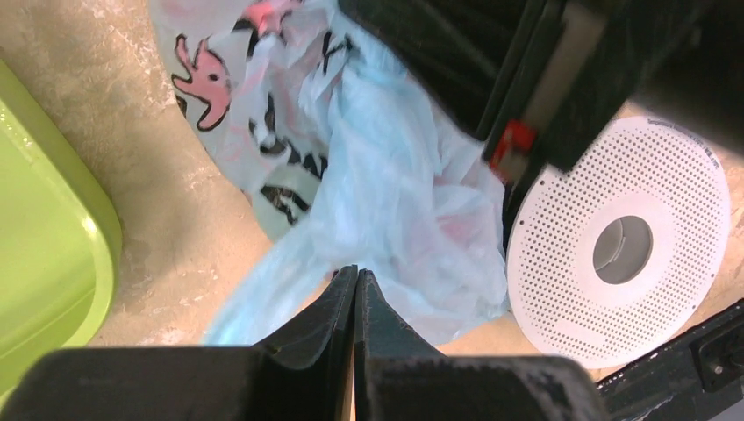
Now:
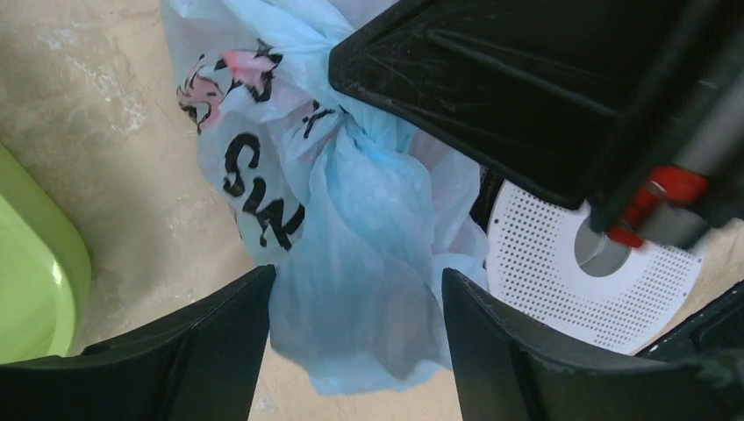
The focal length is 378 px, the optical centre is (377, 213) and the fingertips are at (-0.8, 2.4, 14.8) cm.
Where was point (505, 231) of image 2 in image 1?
[529, 232]
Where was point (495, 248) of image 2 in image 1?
[518, 249]
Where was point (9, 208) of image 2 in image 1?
[46, 161]
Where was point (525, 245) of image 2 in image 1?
[546, 247]
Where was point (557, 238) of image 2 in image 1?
[578, 243]
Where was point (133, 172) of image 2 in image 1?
[167, 146]
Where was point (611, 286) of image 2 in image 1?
[624, 294]
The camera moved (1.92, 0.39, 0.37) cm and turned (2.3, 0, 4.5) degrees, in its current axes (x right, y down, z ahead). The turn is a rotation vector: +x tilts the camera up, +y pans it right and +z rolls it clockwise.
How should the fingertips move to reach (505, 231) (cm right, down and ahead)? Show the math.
In image 1: (529, 232)
Lens distortion: small
With the camera's turn undone = (529, 232) rotated by (-2.3, 0, -4.5) degrees = (531, 235)
Parallax in x = 531 - 505 = 26 px
Pixels from centre = 531 - 377 = 154 px
Depth = (focal length * move right - pixels from centre * move ahead) / parallax = (378 * 1.92 - 154 * 0.37) / 26 = (725.76 - 56.98) / 26 = 668.78 / 26 = 25.7 cm
Right of the camera = (x - centre x) * depth / focal length = (505 - 377) * 25.7 / 378 = 8.7 cm
Down from the camera = (y - centre y) * depth / focal length = (231 - 213) * 25.7 / 378 = 1.2 cm
Offset = (right, down, depth) - fingertips = (8.7, 1.2, 25.7) - (-0.8, 2.4, 14.8) = (9.5, -1.2, 10.9) cm
Between the fingers? no
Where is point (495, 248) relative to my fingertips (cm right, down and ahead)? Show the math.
In image 1: (518, 249)
Lens distortion: small
With the camera's turn undone = (518, 249) rotated by (-2.3, 0, -4.5) degrees = (522, 253)
Parallax in x = 522 - 495 = 27 px
Pixels from centre = 522 - 377 = 145 px
Depth = (focal length * move right - pixels from centre * move ahead) / parallax = (378 * 1.92 - 145 * 0.37) / 27 = (725.76 - 53.65) / 27 = 672.11 / 27 = 24.9 cm
Right of the camera = (x - centre x) * depth / focal length = (495 - 377) * 24.9 / 378 = 7.8 cm
Down from the camera = (y - centre y) * depth / focal length = (248 - 213) * 24.9 / 378 = 2.3 cm
Offset = (right, down, depth) - fingertips = (7.8, 2.3, 24.9) - (-0.8, 2.4, 14.8) = (8.6, -0.1, 10.1) cm
Between the fingers? no
